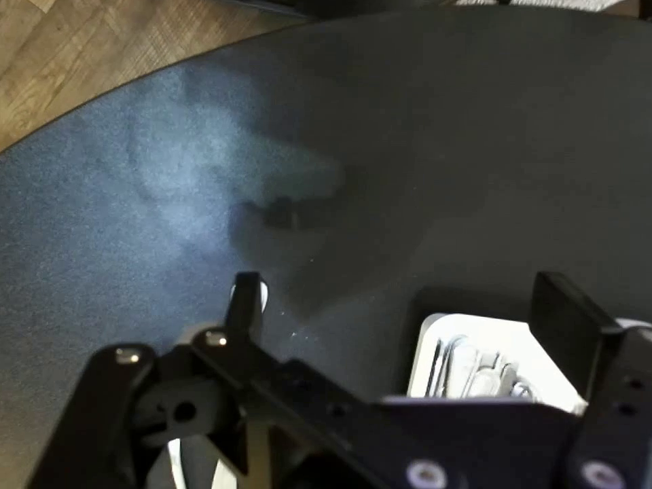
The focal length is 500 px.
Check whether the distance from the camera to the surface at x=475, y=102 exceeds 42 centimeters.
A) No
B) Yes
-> A)
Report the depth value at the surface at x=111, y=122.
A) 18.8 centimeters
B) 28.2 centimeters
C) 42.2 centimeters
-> B)
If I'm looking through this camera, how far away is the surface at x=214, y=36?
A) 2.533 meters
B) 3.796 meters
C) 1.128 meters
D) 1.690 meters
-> C)
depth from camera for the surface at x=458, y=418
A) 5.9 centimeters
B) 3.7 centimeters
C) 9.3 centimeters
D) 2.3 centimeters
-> C)
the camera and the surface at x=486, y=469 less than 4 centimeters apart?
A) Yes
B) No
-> B)
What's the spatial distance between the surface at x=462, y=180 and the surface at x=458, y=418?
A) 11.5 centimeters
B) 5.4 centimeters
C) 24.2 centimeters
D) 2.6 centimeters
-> C)
